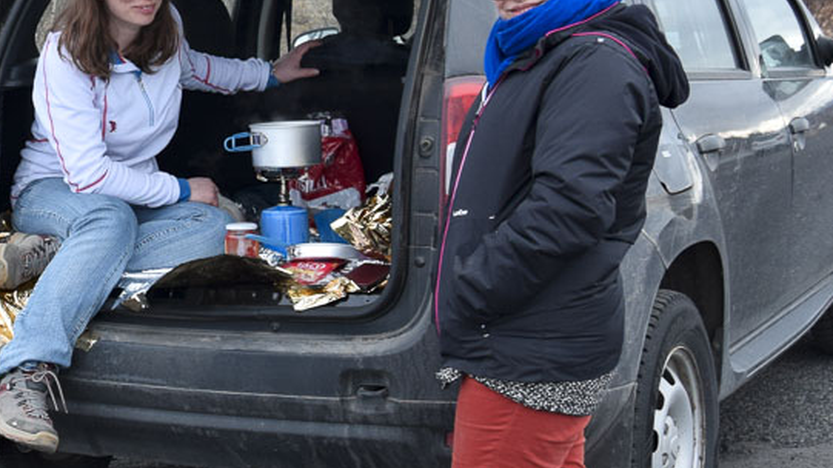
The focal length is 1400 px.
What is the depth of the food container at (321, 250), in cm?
361.3
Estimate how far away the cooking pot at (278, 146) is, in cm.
391.2
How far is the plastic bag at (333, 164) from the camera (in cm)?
427.7
